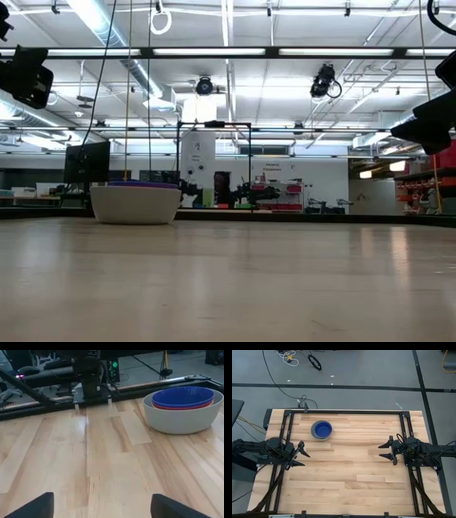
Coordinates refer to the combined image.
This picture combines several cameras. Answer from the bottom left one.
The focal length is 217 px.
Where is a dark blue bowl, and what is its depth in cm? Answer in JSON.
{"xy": [183, 397], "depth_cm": 49.5}
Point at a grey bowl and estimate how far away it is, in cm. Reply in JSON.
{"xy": [183, 416], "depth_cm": 41.4}
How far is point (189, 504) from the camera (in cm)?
28.4
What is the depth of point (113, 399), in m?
0.70
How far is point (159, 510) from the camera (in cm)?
9.6
